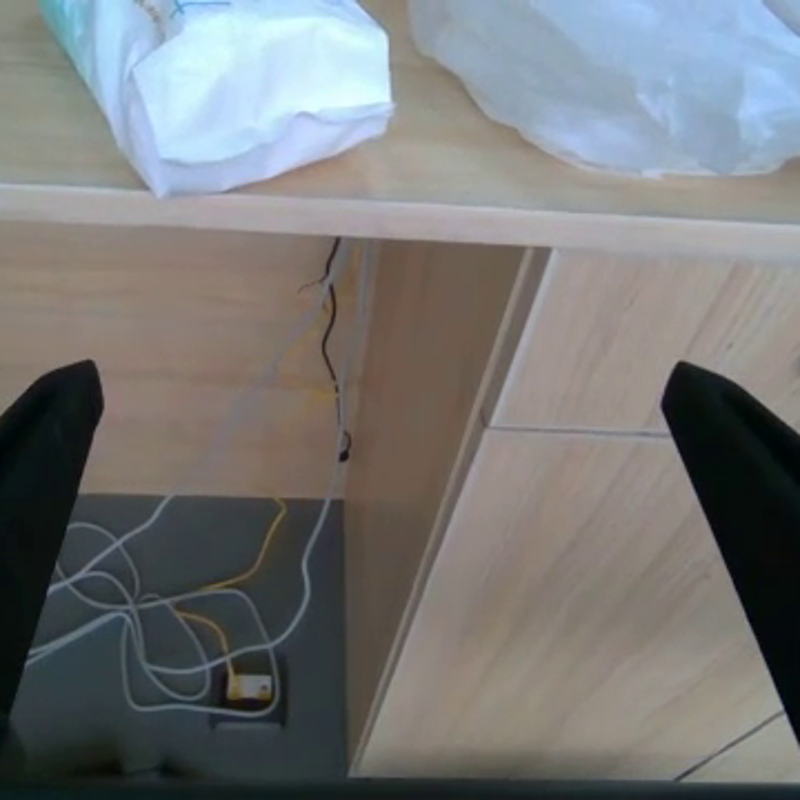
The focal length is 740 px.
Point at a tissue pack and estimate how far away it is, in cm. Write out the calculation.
Location: (225, 78)
Opposite edges: (94, 98), (392, 98)
Span in pixels = 392 - 94 = 298 px
Actual span ~ 12.2 cm
Depth = focal length * actual span / span in pixels = 740 * 12.2 / 298 = 30.3 cm
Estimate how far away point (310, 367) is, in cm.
108.0
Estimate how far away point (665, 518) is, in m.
0.508
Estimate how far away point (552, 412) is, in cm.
41.7
